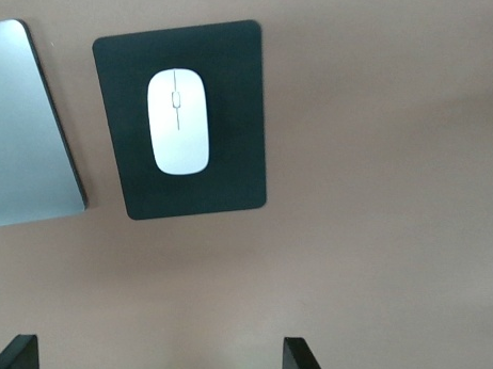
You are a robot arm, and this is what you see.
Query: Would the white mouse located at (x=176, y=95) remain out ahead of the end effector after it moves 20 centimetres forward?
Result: Yes.
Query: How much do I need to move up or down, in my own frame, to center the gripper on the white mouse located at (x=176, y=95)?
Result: Up by 13.4 centimetres.
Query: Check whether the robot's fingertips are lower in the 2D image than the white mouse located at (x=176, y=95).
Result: Yes.
